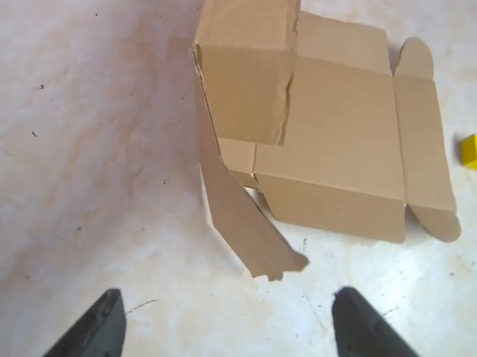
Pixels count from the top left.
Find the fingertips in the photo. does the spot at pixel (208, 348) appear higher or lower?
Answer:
lower
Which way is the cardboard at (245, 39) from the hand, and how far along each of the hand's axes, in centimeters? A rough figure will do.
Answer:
right 1 / up 6 / forward 8
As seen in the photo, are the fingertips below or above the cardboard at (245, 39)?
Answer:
below
